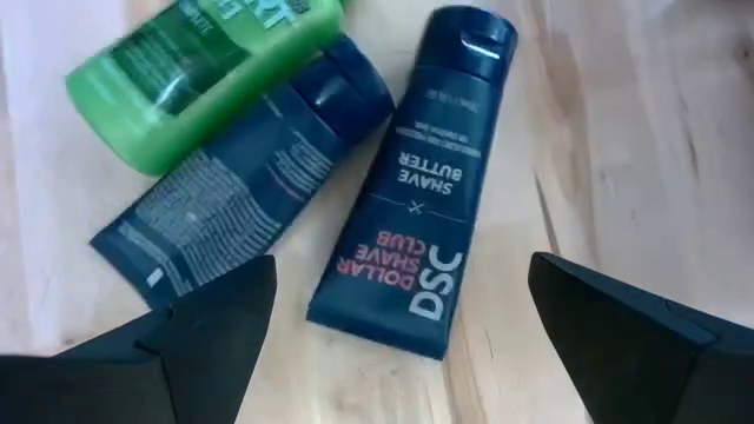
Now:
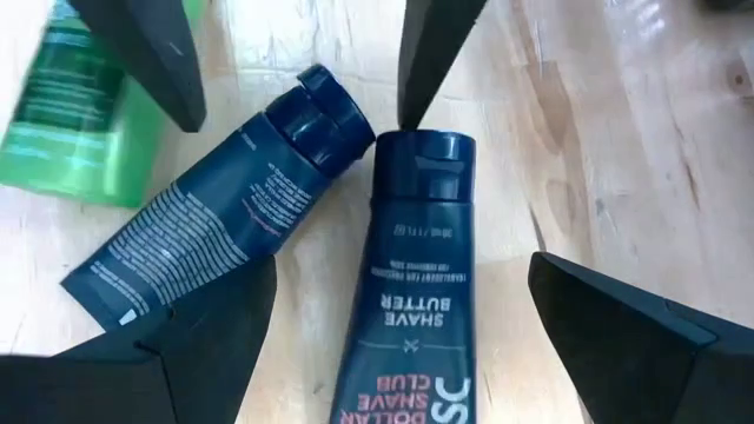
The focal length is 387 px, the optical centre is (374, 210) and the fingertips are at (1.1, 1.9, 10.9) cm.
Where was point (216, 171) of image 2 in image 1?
[242, 138]
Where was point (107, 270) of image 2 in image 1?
[135, 231]
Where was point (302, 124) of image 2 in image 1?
[325, 90]
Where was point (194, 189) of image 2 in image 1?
[221, 155]
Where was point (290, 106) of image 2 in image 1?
[314, 73]
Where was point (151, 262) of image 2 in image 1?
[177, 224]
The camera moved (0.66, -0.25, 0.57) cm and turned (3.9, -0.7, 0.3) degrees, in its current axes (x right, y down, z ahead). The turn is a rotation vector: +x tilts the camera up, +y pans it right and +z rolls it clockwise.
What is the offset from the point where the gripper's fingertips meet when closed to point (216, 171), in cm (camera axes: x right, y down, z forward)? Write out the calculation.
Same point in image 1: (242, 138)
Lens distortion: small
With the camera's turn undone = (242, 138) rotated by (-3.9, 0.7, -0.3) degrees = (248, 166)
Parallax in x = 248 − 216 = 32 px
Pixels from centre = 248 − 374 = -126 px
Depth = (focal length × move right − pixels from centre × move ahead) ÷ parallax = (387 × 0.66 − (-126) × 0.57) ÷ 32 = (255.42 − (-71.82)) ÷ 32 = 327.24 ÷ 32 = 10.2 cm
Right of the camera = (x − centre x) × depth ÷ focal length = (216 − 374) × 10.2 ÷ 387 = -4.2 cm
Down from the camera = (y − centre y) × depth ÷ focal length = (171 − 210) × 10.2 ÷ 387 = -1.0 cm
Offset = (right, down, depth) − fingertips = (-4.2, -1.0, 10.2) − (1.1, 1.9, 10.9) = (-5.3, -2.9, -0.7) cm
Would the fingertips close on that exact spot? no
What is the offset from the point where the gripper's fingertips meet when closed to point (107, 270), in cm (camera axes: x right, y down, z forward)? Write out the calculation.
Same point in image 1: (135, 231)
Lens distortion: small
With the camera's turn undone = (135, 231) rotated by (-3.9, 0.7, -0.3) degrees = (140, 259)
Parallax in x = 140 − 107 = 33 px
Pixels from centre = 140 − 374 = -234 px
Depth = (focal length × move right − pixels from centre × move ahead) ÷ parallax = (387 × 0.66 − (-234) × 0.57) ÷ 33 = (255.42 − (-133.38)) ÷ 33 = 388.8 ÷ 33 = 11.8 cm
Right of the camera ≈ -8.3 cm
Down from the camera ≈ 1.9 cm
Offset = (right, down, depth) − fingertips = (-8.3, 1.9, 11.8) − (1.1, 1.9, 10.9) = (-9.4, 0.0, 0.9) cm
Would the fingertips close on that exact spot? no
